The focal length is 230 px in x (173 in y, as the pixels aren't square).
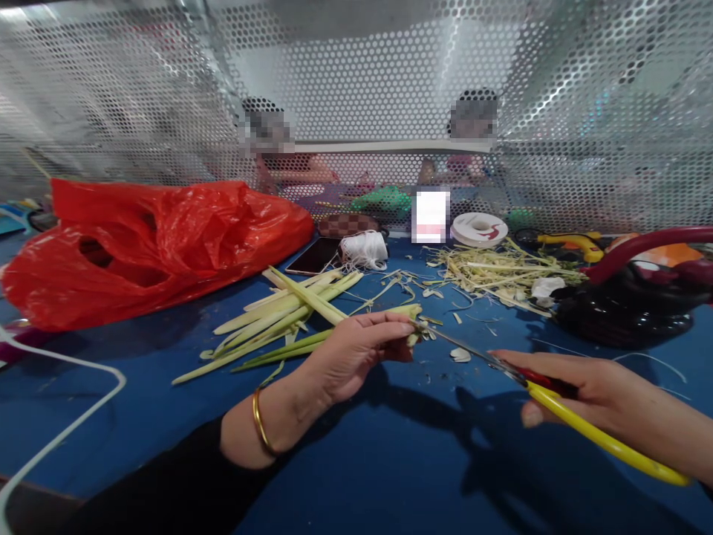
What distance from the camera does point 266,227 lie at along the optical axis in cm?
43.8

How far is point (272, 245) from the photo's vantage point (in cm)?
44.9

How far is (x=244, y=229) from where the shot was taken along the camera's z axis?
16.58 inches

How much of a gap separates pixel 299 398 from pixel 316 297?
190 mm

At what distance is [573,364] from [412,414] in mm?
168

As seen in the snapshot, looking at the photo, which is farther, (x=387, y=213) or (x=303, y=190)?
(x=303, y=190)

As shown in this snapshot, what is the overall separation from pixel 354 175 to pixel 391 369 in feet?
3.399

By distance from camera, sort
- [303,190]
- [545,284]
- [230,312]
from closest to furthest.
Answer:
[545,284] < [230,312] < [303,190]

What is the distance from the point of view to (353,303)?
38.2cm

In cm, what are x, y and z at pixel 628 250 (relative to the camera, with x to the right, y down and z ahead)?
(28.3, -2.3, 20.7)

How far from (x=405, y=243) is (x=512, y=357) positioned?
40.3cm

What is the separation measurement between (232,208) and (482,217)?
0.468 meters

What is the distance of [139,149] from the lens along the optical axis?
1330 mm

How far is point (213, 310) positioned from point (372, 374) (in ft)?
0.967

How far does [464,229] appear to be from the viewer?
45.3 cm

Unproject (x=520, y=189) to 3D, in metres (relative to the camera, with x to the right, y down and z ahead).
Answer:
(0.394, -0.250, 0.509)

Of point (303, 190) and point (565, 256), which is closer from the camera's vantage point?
point (565, 256)

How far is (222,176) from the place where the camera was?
51.94 inches

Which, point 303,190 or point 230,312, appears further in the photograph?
point 303,190

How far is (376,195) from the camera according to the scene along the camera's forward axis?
624 mm

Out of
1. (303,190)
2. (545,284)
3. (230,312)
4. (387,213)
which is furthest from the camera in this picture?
(303,190)

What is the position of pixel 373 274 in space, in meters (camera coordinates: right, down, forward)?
(0.034, 0.017, 0.447)

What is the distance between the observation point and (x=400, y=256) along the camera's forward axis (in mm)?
497
